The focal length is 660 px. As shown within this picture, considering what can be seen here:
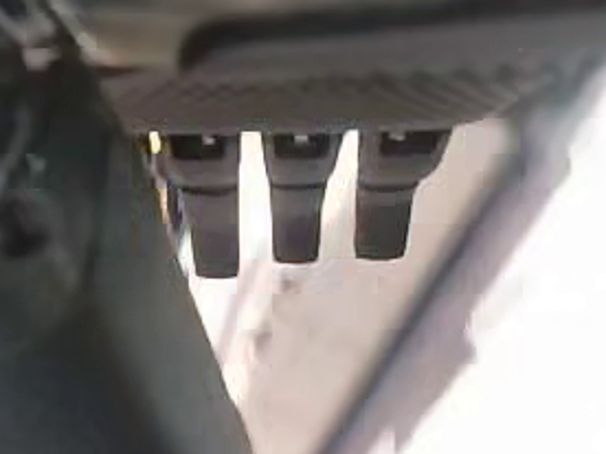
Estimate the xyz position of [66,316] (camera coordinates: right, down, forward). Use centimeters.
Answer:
(-1.9, 0.7, 5.1)

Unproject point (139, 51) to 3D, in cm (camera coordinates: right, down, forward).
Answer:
(-1.4, -1.5, 5.9)

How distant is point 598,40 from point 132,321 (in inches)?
1.80

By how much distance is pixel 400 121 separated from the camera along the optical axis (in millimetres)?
84

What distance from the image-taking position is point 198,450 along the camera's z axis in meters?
0.065

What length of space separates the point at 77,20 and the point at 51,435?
3.4cm

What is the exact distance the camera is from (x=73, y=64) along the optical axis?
56mm

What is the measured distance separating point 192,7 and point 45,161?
0.054ft

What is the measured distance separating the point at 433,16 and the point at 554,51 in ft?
0.041

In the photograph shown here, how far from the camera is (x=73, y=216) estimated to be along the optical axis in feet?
0.172

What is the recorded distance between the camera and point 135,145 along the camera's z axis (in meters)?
0.064

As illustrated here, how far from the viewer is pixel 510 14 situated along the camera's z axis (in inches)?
2.23

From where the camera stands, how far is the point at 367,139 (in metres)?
0.137

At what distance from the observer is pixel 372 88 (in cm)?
7.5

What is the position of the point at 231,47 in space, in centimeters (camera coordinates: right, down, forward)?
(-0.6, -1.5, 5.8)

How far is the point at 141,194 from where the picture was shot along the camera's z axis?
0.062 m

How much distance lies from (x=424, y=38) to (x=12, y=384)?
44mm
